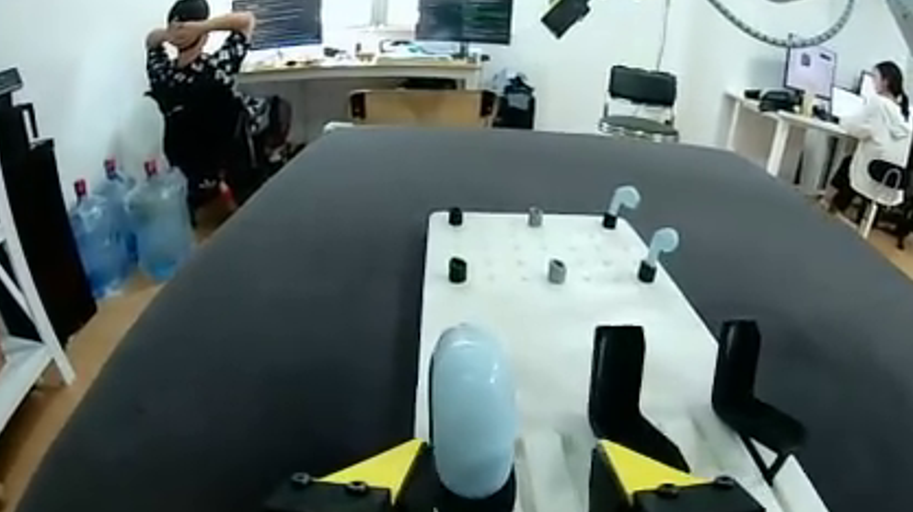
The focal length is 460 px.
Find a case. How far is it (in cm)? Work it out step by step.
Pixel: (471, 405)
Edge pixels: (428, 412), (515, 412)
Size in pixels = 515 - 428 = 87 px
True size ≈ 2.5 cm
Distance from the camera = focal length × true size / size in pixels = 460 × 2.5 / 87 = 13.2 cm
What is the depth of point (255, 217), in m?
0.354
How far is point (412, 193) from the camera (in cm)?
41.9
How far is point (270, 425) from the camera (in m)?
0.174
